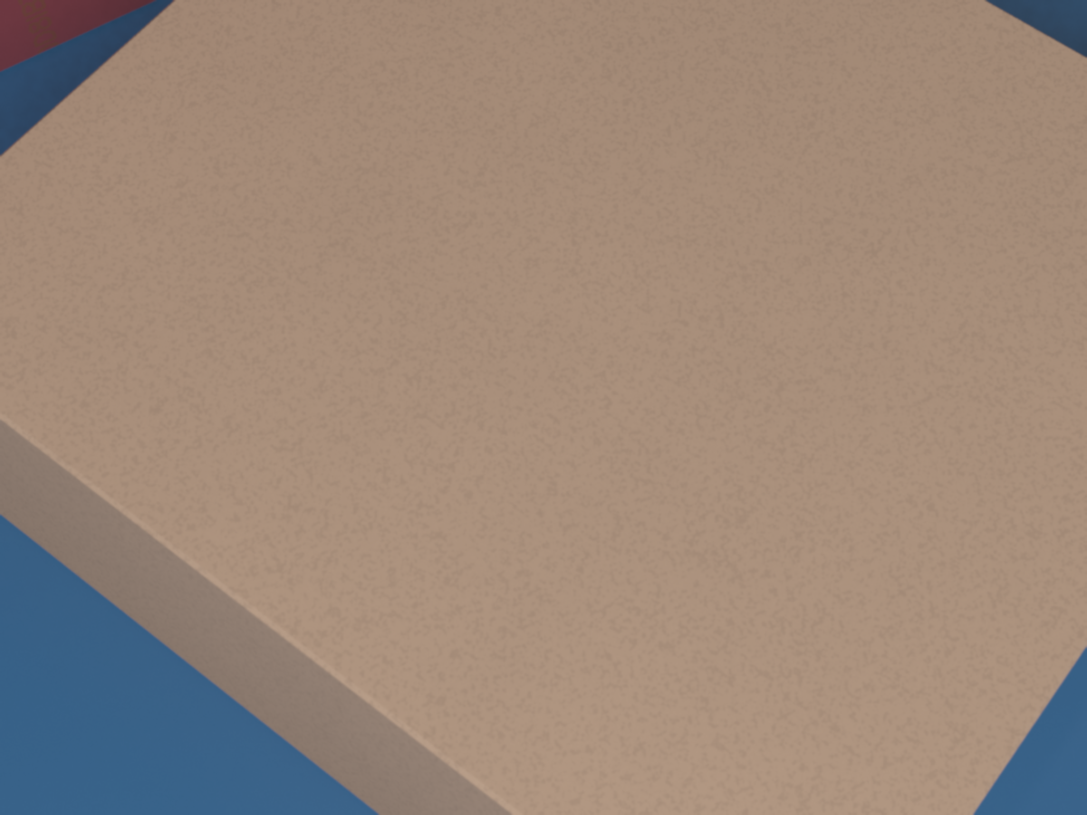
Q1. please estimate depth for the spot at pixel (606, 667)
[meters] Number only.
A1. 0.289

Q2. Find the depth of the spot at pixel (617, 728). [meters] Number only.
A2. 0.284

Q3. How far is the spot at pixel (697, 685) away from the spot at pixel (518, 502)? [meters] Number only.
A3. 0.042

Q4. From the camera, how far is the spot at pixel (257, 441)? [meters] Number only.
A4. 0.307

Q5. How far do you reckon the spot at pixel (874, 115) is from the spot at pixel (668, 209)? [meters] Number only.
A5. 0.044

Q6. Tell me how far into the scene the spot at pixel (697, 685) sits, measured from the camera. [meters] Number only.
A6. 0.288

